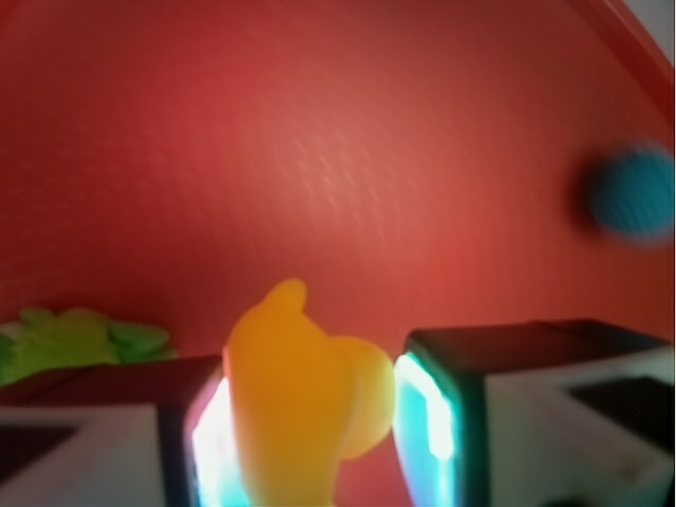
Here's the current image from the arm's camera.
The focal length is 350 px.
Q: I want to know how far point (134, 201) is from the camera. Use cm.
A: 12.3 centimeters
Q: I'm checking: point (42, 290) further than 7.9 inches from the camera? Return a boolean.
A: False
